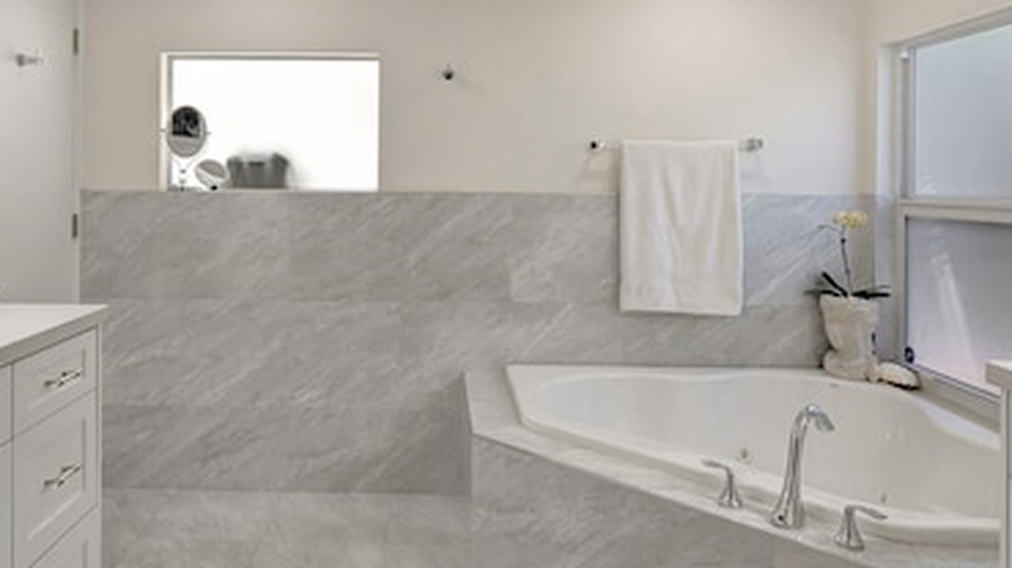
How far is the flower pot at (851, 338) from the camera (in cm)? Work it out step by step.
Edge pixels: (849, 295), (850, 380)
True size ~ 32.5 cm
Size in the image = sqrt((850 - 849)**2 + (380 - 295)**2) = 85 px
Focal length ~ 740 px
Depth = focal length * true size / size in the image = 740 * 32.5 / 85 = 282.9 cm
